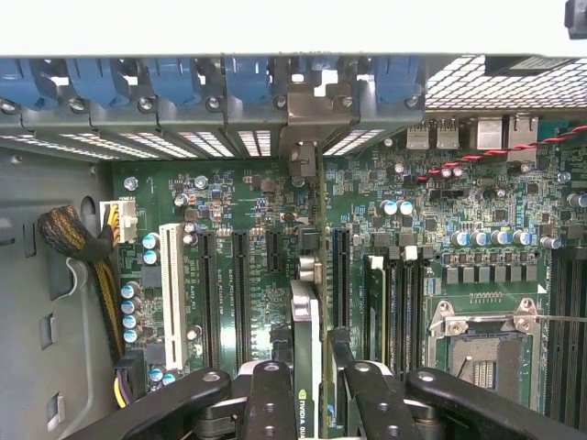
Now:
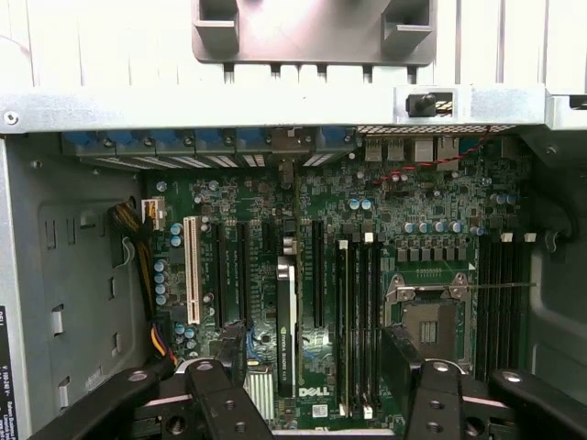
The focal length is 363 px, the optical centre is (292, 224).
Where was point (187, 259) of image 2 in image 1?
[165, 282]
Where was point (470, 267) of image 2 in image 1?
[540, 290]
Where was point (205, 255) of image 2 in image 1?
[191, 275]
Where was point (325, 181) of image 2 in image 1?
[350, 177]
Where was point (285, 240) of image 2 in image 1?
[303, 260]
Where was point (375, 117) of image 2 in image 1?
[504, 38]
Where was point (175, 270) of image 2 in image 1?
[150, 296]
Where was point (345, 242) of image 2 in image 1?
[379, 259]
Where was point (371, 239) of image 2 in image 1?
[414, 255]
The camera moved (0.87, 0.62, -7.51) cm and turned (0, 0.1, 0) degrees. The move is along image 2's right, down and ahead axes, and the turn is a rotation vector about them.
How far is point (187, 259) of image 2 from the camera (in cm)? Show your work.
In image 1: (165, 282)
Lens distortion: small
With the camera's turn undone = (165, 282) rotated by (0, -0.1, 0) degrees = (164, 282)
Shift in x = 164 - 187 = -23 px
Pixels from centre = 164 - 292 = -128 px
Depth = (focal length * move right - pixels from centre * move ahead) / shift = (363 * 0.87 - (-128) * (-7.51)) / (-23) = (315.81 - 961.28) / (-23) = -645.47 / (-23) = 28.1 cm
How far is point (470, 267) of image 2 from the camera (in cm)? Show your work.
In image 1: (540, 290)
Lens distortion: small
With the camera's turn undone = (540, 290) rotated by (0, -0.1, 0) degrees = (539, 290)
Shift in x = 539 - 470 = 69 px
Pixels from centre = 539 - 292 = 247 px
Depth = (focal length * move right - pixels from centre * move ahead) / shift = (363 * 0.87 - 247 * (-7.51)) / 69 = (315.81 - (-1854.97)) / 69 = 2170.78 / 69 = 31.5 cm
